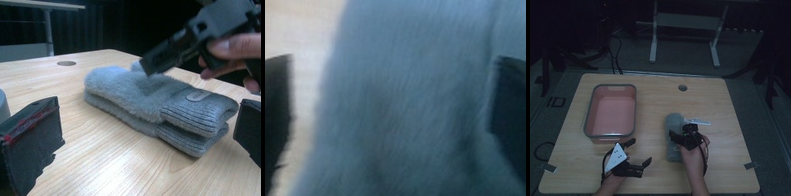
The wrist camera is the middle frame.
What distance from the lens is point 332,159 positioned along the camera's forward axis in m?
0.11

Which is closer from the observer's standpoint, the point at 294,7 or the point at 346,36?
the point at 346,36

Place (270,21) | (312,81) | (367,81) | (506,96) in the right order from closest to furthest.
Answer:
1. (506,96)
2. (367,81)
3. (312,81)
4. (270,21)

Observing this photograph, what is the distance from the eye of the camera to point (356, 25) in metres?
0.13

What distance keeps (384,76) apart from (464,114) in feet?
0.09

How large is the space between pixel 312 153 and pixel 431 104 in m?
0.04

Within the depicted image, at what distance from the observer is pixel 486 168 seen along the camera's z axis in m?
0.10

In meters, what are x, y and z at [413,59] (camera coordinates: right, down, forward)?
(0.005, -0.012, 0.111)

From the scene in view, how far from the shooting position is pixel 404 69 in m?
0.11

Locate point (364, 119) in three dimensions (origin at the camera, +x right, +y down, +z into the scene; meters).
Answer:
(-0.010, 0.006, 0.111)

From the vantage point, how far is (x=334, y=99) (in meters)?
0.12

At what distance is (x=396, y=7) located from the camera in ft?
0.41

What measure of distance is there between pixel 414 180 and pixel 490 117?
2.6 centimetres

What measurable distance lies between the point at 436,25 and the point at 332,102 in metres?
0.04

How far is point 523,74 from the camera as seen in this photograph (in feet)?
0.30

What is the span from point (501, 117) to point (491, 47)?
0.072 ft

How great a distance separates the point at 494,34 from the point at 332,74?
0.186 ft

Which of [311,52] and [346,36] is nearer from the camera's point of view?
[346,36]

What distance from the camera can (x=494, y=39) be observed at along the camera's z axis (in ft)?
0.35

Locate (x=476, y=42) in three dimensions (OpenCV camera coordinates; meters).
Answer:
(0.024, -0.016, 0.110)

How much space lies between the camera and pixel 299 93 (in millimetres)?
198

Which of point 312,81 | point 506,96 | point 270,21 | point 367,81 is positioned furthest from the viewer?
point 270,21
